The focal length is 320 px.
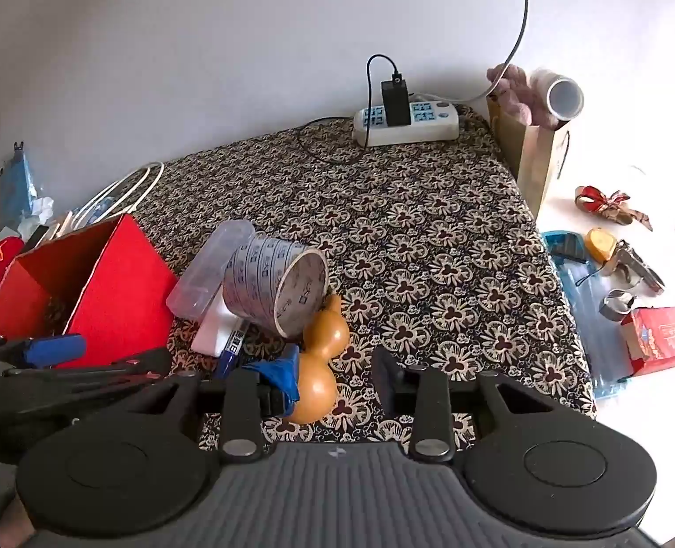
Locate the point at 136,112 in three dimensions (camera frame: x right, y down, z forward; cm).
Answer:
(-44.5, -35.7, 56.0)

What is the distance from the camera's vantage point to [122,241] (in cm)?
27.2

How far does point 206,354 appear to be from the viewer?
0.293m

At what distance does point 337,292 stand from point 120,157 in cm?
69.1

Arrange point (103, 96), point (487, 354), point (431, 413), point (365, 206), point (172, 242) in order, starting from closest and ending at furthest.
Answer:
1. point (431, 413)
2. point (487, 354)
3. point (365, 206)
4. point (172, 242)
5. point (103, 96)

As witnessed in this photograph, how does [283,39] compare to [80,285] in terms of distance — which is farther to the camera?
[283,39]

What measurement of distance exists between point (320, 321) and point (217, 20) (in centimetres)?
56.4

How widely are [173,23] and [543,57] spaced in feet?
2.299

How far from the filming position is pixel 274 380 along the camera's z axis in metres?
0.093

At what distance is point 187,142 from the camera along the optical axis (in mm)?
624

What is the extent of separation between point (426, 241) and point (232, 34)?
1.656ft

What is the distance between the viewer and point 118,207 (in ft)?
1.848

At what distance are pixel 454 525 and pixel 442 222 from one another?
347mm

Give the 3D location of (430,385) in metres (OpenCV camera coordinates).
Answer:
(0.025, 0.029, 0.081)

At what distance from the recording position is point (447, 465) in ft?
0.167

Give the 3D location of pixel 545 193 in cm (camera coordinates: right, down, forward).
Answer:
(31.5, -12.2, 41.5)

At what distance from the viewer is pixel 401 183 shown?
1.351ft

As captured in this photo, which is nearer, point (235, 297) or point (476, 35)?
point (235, 297)

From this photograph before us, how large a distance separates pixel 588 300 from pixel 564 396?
0.804ft

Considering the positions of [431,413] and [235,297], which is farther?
[235,297]

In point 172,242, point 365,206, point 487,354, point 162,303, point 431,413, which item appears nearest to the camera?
point 431,413

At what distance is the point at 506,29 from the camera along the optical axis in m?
0.404

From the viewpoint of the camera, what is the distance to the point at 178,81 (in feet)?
1.706
